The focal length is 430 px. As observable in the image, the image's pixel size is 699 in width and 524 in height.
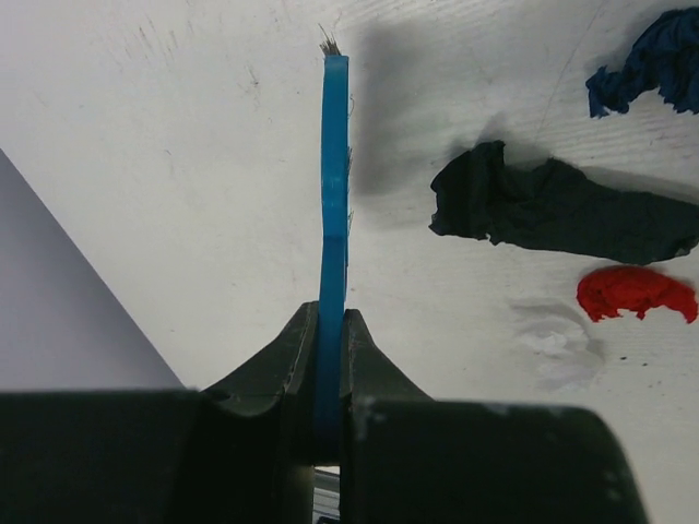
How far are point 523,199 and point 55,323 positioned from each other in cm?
48.4

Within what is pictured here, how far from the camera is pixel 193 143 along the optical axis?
0.921 ft

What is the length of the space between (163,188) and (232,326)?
0.141 meters

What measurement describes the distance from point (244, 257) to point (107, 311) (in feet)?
0.899

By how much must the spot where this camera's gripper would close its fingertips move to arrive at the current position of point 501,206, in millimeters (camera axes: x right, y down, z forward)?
(79, -46, 55)

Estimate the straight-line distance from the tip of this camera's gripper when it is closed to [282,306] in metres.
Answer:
0.203

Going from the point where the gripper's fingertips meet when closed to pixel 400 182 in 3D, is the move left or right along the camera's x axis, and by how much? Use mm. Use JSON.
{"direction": "right", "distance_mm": 34}

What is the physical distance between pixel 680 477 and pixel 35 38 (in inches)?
20.38

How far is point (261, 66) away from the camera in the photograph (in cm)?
22.8

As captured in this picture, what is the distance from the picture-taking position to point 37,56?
291 mm

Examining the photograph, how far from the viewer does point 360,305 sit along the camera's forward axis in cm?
30.8

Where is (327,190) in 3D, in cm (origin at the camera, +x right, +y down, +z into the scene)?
(-0.6, -2.3, 12.9)

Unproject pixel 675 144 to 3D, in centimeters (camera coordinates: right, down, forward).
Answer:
(13.5, -5.0, 17.4)

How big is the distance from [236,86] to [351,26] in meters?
0.079

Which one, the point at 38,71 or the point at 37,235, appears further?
the point at 37,235

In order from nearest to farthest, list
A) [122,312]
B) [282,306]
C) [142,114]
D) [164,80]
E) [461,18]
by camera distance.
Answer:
[461,18] → [164,80] → [142,114] → [282,306] → [122,312]

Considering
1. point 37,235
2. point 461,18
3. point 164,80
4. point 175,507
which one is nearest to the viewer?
point 175,507

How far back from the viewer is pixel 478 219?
8.05 inches

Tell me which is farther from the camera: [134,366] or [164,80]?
[134,366]

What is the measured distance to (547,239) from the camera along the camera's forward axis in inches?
8.27

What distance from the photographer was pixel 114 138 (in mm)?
309

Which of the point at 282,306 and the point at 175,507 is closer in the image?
the point at 175,507

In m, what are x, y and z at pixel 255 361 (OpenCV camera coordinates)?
(-0.020, 0.021, 0.096)

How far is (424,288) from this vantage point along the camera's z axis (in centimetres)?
27.5

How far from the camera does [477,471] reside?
0.032 m

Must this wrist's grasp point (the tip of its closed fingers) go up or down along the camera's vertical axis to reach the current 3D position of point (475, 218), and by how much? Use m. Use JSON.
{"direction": "up", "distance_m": 0.040}

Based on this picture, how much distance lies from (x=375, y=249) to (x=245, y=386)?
19.8cm
